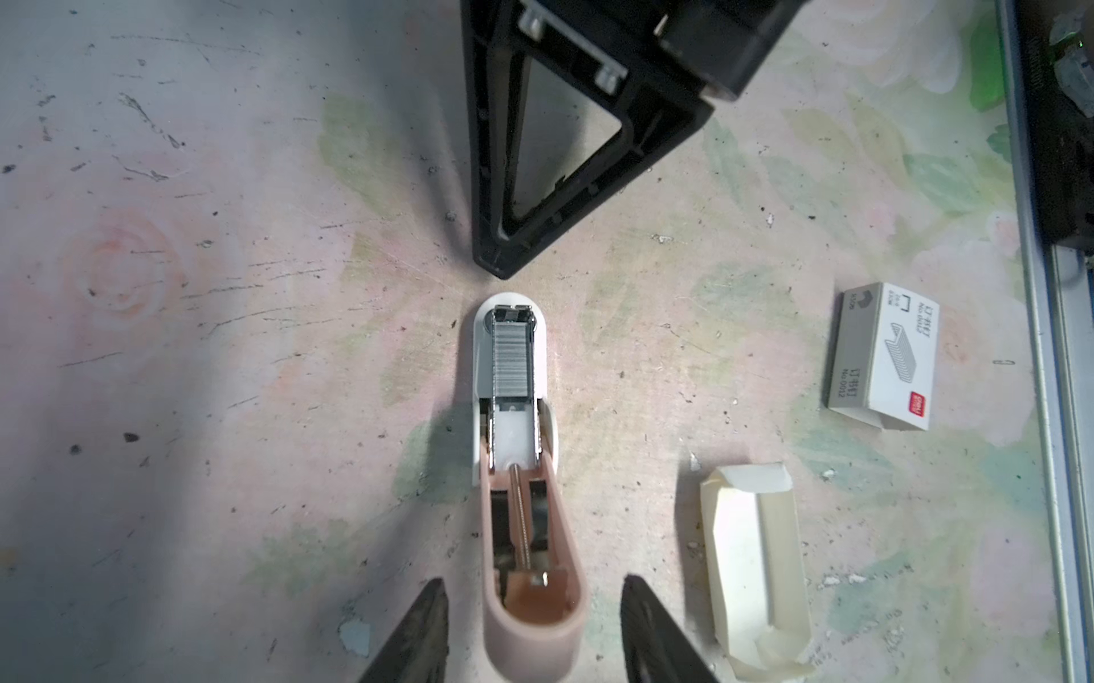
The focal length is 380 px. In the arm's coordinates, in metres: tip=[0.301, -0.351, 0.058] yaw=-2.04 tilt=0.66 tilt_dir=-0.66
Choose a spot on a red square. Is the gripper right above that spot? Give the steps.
Red square: pixel (917, 404)
Going straight down, the gripper lands at: (529, 595)
Offset right in the image ≈ 0.169 m
Offset up in the image ≈ 0.049 m
Image right, in the arm's axes = (cos(yaw), sin(yaw)) = (cos(-2.04), sin(-2.04)) = (-0.452, -0.892)
Image up, in the arm's axes = (-sin(yaw), cos(yaw)) = (0.892, -0.452)
Move = offset right × image right + offset up × image up = 0.169 × (-0.452, -0.892) + 0.049 × (0.892, -0.452) = (-0.033, -0.173) m
Goal = tip + move = (0.301, -0.351) + (-0.033, -0.173) = (0.268, -0.524) m
Distance to move = √((-0.033)² + (-0.173)²) = 0.176 m
Lined up (within 0.02 m)? 0.176 ≥ 0.02, so no
